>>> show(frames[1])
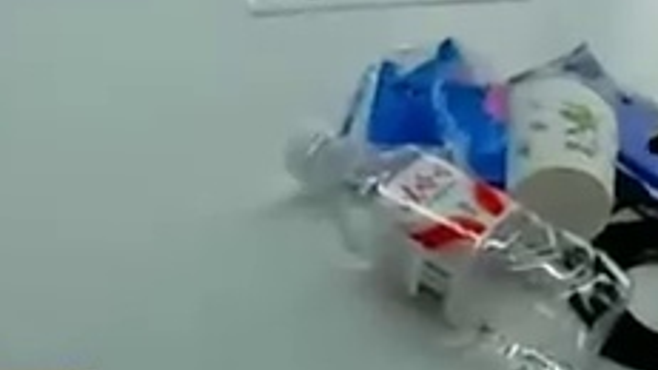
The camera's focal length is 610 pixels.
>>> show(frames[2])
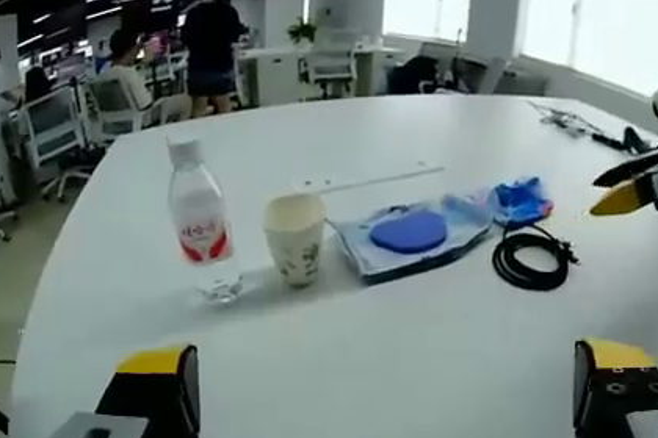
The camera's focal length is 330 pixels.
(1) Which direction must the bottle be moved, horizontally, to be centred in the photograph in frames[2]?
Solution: right
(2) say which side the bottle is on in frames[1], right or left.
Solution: right
